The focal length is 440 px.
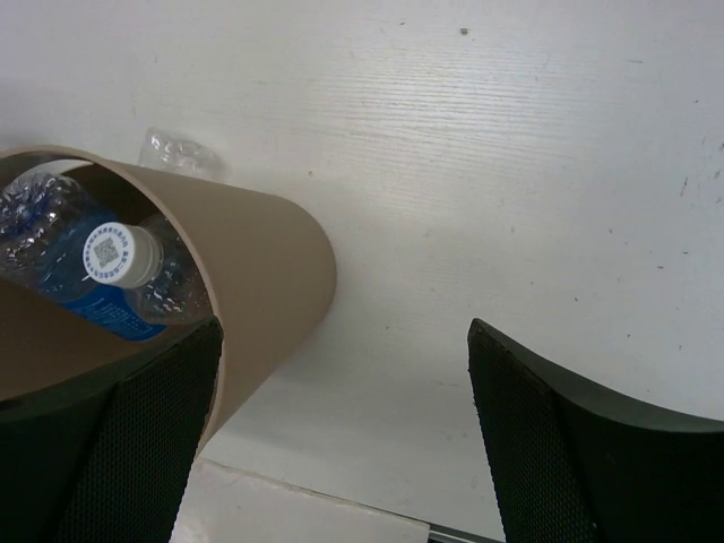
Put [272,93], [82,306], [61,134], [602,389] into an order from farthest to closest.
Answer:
[61,134], [272,93], [82,306], [602,389]

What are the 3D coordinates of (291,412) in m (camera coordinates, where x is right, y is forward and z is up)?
(-0.077, 0.482, -0.146)

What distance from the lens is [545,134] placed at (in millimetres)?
383

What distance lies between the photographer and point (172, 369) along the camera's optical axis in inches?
4.41

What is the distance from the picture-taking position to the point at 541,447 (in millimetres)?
88

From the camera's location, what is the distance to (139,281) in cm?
21.4

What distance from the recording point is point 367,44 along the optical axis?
1.338 ft

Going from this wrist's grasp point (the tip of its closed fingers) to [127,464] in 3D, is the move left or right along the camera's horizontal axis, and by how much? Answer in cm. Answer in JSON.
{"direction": "left", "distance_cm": 4.2}

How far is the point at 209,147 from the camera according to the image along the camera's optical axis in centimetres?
45.9

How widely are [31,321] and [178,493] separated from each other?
0.256 m

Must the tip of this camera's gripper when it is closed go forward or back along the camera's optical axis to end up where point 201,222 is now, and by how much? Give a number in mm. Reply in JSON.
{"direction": "forward", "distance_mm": 73}

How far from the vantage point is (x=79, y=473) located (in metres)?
0.076

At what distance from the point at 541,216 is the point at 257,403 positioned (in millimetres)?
351

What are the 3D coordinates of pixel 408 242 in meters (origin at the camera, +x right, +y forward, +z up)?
(0.045, 0.425, 0.034)

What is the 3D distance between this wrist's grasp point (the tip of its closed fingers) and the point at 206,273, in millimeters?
89

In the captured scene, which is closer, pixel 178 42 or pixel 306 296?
pixel 306 296

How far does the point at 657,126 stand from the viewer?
36.3 centimetres

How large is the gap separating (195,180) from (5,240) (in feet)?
0.341

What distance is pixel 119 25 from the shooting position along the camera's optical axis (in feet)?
1.522

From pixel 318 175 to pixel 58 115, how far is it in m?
0.320

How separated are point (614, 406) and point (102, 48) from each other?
1.900 ft

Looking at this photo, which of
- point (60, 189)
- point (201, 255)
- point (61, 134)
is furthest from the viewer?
point (61, 134)

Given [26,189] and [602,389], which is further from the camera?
[26,189]

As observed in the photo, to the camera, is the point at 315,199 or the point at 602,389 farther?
the point at 315,199

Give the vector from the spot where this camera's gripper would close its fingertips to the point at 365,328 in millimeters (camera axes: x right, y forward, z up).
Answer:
(10, 299, -34)

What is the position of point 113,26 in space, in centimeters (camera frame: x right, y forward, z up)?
(-26.4, 46.6, 26.8)

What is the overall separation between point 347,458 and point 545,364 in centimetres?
41.5
